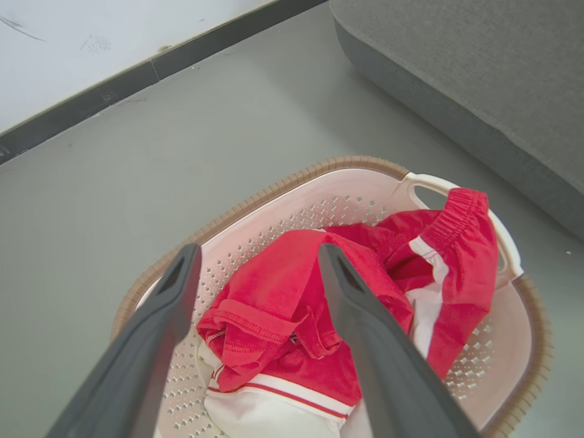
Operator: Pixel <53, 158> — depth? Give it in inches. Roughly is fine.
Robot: Looks like 20 inches.
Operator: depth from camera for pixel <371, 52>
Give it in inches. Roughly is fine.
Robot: 17 inches or so.
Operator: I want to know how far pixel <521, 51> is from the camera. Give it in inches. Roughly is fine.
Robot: 11 inches or so.
